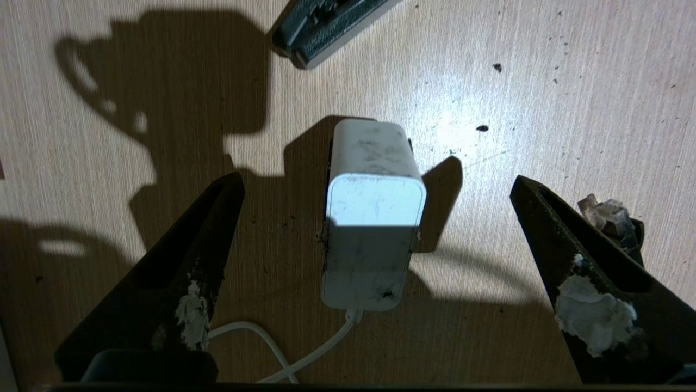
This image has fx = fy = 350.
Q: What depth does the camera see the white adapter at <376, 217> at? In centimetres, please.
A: It's roughly 10.3cm from the lens.
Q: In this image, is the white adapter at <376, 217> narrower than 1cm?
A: No
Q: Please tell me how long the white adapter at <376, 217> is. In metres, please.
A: Roughly 0.066m.
